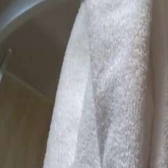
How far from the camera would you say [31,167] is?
0.95 m

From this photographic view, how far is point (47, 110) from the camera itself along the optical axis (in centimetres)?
111.3

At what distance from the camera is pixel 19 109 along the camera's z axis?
3.391 feet

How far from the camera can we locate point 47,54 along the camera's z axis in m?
0.96

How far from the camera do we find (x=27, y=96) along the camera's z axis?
108.0cm

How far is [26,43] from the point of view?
938mm

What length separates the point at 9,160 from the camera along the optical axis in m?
0.91

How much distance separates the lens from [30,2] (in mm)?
465

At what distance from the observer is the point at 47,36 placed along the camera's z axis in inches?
35.56
